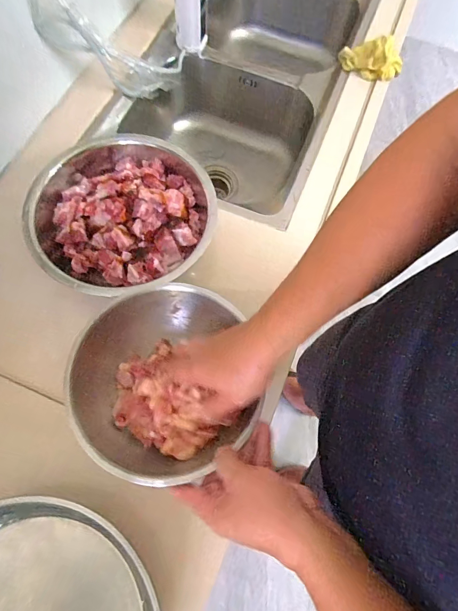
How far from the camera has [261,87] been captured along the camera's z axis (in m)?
0.766

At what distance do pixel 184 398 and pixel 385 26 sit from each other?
3.474 ft

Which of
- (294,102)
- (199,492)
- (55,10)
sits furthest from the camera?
(294,102)

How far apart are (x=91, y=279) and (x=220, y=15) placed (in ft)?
2.704

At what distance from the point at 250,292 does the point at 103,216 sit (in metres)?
0.242

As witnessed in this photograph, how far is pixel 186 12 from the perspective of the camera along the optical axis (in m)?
0.670

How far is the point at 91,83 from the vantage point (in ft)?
2.133

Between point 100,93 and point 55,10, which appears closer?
point 55,10

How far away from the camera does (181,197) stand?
0.521 metres

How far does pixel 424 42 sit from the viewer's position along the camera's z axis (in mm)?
1790

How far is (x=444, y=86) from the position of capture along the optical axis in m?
1.956

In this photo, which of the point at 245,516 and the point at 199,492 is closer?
the point at 245,516

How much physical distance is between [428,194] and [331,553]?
0.962ft

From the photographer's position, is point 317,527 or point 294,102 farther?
point 294,102

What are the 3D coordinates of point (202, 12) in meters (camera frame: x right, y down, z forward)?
(-0.051, -0.552, 0.672)

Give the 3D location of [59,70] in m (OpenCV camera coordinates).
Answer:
(-0.293, -0.407, 0.616)

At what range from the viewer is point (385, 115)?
5.749 feet

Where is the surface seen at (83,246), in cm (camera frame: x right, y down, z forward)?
(-21.1, -8.5, 51.6)

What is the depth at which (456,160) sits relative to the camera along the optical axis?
10.56 inches

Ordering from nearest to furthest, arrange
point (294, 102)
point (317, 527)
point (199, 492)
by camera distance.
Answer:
point (317, 527) → point (199, 492) → point (294, 102)

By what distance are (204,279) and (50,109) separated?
1.479 ft

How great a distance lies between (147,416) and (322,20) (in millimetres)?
1025

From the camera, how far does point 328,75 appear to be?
72.5cm
